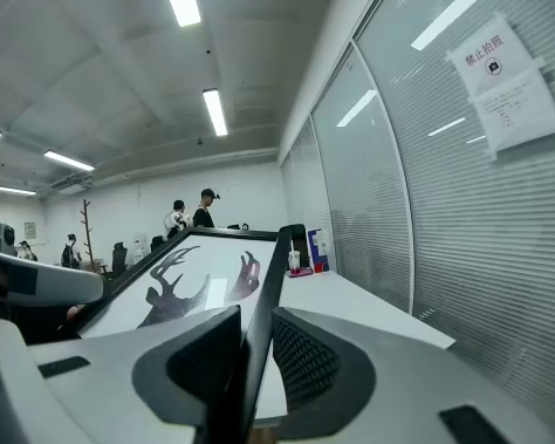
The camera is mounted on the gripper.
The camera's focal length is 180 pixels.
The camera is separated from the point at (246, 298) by 127 millimeters.
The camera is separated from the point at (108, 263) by 3528 millimeters.
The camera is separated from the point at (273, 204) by 4338 millimeters.
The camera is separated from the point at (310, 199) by 2593 millimeters.
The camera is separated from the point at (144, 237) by 3793 millimeters.
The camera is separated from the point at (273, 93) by 3121 millimeters.
